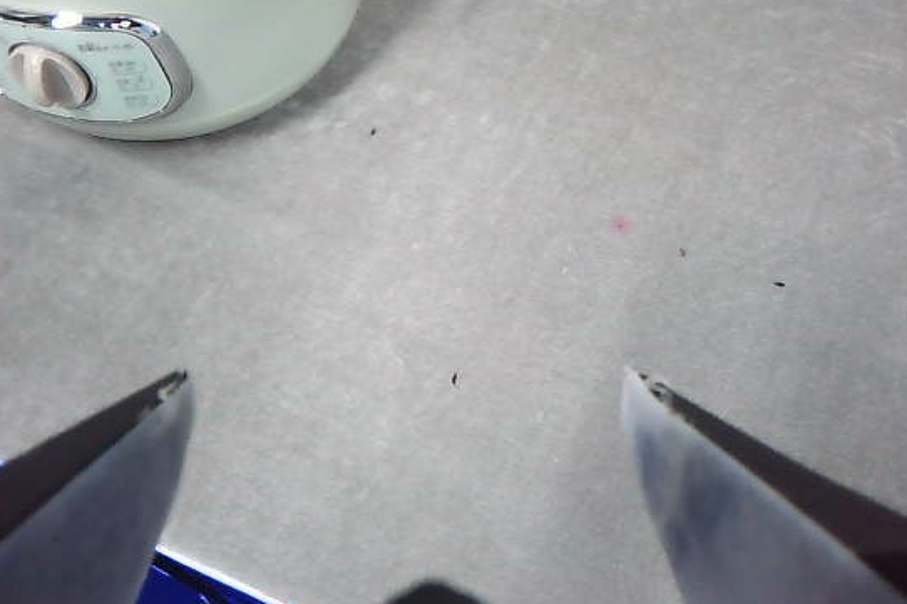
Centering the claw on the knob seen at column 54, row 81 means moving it 17.9 cm left and 1.3 cm up.
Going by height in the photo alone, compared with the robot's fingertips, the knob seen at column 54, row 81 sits higher.
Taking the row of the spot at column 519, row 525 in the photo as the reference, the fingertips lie above it.
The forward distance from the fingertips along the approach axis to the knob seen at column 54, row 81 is 26.8 cm.
